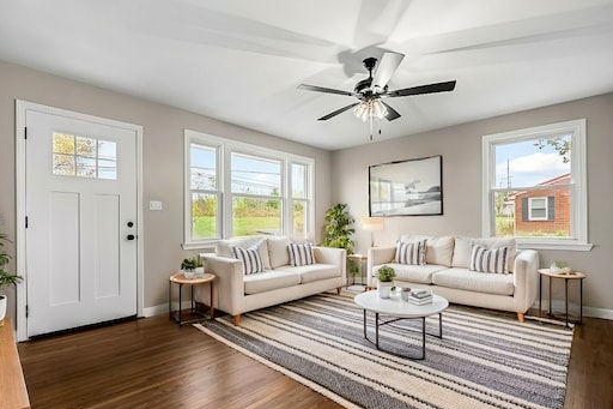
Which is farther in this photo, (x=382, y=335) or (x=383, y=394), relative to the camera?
(x=382, y=335)

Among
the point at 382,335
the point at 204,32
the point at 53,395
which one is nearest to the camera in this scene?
the point at 53,395

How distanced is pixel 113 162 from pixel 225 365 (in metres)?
2.44

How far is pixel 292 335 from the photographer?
3.07m

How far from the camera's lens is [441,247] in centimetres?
462

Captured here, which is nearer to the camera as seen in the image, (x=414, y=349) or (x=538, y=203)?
(x=414, y=349)

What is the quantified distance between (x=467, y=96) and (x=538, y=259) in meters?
2.09

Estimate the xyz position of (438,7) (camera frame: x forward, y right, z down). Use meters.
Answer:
(2.18, 0.84, -1.24)

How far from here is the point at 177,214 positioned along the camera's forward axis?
403 cm

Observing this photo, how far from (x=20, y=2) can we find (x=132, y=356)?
2565 mm

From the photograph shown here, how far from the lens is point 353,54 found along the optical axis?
9.07ft

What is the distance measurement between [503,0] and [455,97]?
1.69m

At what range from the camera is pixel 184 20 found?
2.36 metres

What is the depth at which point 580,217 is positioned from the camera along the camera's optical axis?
387 cm

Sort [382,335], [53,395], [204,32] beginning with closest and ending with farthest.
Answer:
[53,395] < [204,32] < [382,335]

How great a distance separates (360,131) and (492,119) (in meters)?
1.74

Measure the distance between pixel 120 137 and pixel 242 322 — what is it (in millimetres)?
2366

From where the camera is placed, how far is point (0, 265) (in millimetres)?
2706

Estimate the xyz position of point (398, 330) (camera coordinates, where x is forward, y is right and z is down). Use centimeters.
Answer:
(314, 87, 120)

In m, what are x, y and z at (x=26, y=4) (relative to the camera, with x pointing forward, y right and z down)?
(2.17, -1.78, -1.27)

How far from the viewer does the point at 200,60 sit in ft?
9.55

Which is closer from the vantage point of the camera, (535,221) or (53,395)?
(53,395)

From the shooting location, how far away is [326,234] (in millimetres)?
6192
